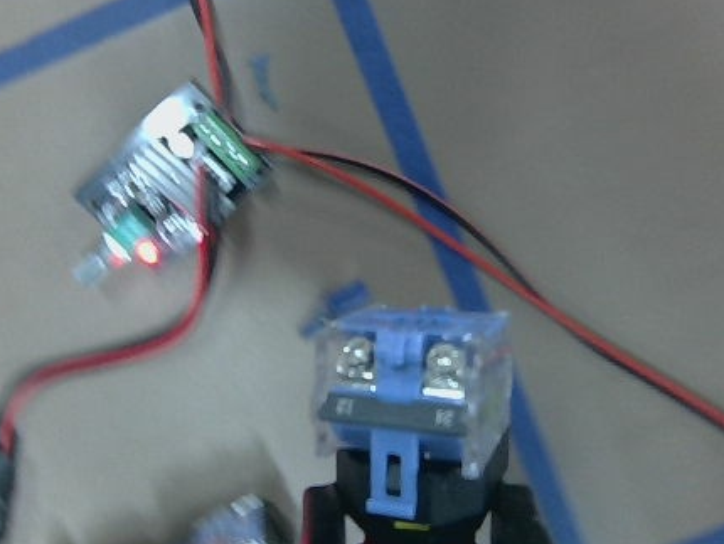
What's the depth of point <391, 160> in this frame?
24.3 cm
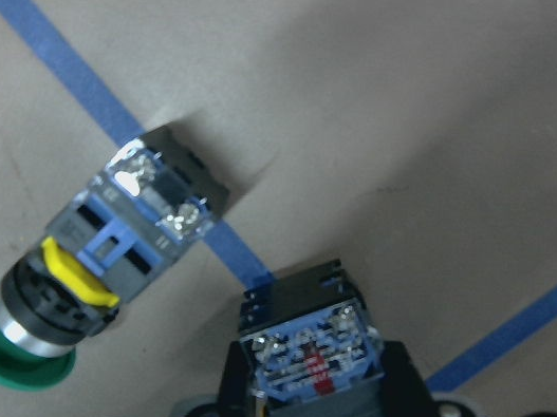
What's the depth of point <114, 202> in this frame?
12.1 cm
